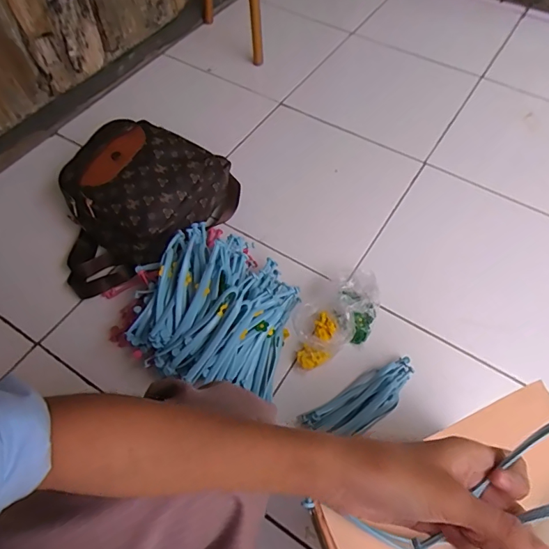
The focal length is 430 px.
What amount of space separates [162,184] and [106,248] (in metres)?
0.164

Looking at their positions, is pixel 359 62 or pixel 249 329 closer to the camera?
pixel 249 329

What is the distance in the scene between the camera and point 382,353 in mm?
753

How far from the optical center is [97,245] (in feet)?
2.640

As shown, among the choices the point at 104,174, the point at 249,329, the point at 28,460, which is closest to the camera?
the point at 28,460

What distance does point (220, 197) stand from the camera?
2.821 ft

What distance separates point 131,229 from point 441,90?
0.846m

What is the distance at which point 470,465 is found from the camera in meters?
0.246

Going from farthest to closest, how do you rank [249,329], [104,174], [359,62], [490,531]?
[359,62]
[104,174]
[249,329]
[490,531]

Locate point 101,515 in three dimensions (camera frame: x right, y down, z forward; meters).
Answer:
(-0.123, 0.171, 0.306)

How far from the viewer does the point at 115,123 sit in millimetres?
828

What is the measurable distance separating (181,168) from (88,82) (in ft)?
1.512

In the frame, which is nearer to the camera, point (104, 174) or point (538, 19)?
point (104, 174)

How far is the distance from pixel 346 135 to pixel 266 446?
2.908ft

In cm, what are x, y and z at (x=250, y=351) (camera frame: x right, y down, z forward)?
(-3.8, 12.2, 68.6)

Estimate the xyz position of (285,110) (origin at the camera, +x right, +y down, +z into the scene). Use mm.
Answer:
(27, -407, 1068)

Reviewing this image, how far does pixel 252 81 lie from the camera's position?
1.087 m

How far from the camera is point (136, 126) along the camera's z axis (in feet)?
2.598

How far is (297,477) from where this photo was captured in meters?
0.254

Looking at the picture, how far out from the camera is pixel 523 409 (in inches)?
18.17

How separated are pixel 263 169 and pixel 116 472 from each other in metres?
0.791

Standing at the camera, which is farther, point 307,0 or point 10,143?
point 307,0

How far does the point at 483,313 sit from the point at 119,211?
712mm
